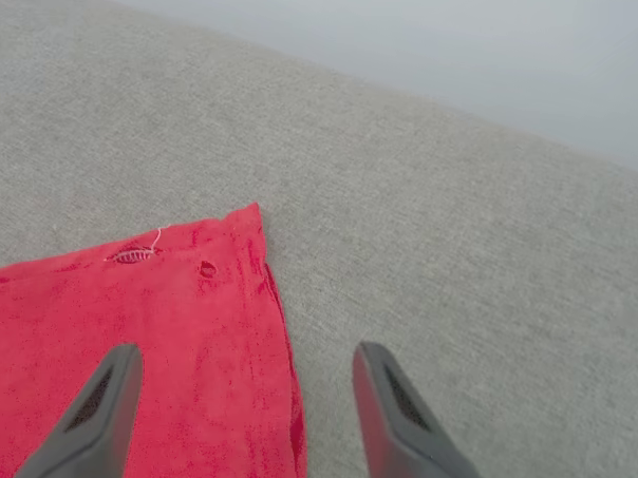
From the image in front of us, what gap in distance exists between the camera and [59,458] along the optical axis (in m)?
0.072

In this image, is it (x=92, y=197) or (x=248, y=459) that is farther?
(x=92, y=197)

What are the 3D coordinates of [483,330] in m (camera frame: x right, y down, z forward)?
(0.075, 0.043, 0.255)

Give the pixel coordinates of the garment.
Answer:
(152,398)

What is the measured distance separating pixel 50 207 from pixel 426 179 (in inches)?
8.78

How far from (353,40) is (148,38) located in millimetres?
198

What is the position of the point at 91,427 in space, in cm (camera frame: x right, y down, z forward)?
(-3.7, 3.1, 7.9)

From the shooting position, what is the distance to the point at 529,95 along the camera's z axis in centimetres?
47.3

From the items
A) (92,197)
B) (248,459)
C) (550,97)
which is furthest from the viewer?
(550,97)

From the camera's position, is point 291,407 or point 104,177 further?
point 104,177

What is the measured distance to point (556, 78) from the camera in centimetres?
45.3

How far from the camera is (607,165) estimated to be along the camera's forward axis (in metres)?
0.330

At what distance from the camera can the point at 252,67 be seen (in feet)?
1.228

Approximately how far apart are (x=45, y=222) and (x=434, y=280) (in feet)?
0.728

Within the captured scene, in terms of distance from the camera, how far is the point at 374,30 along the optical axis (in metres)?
0.492

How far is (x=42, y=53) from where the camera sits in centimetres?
39.5

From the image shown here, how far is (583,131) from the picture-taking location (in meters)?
0.474

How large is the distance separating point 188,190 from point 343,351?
133 millimetres
